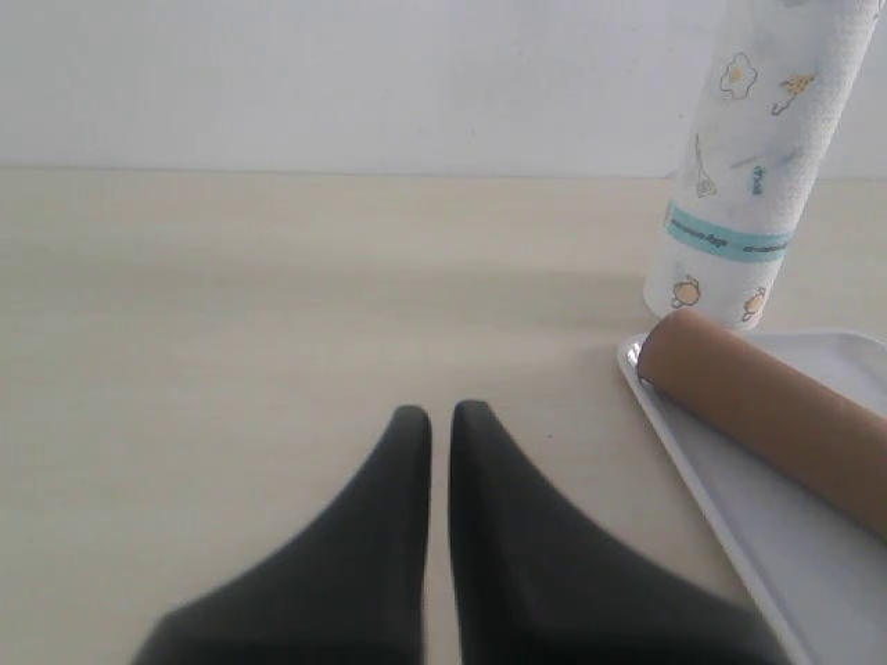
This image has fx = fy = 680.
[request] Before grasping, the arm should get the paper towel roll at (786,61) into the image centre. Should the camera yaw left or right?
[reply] Right
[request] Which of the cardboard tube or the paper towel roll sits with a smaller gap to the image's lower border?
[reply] The cardboard tube
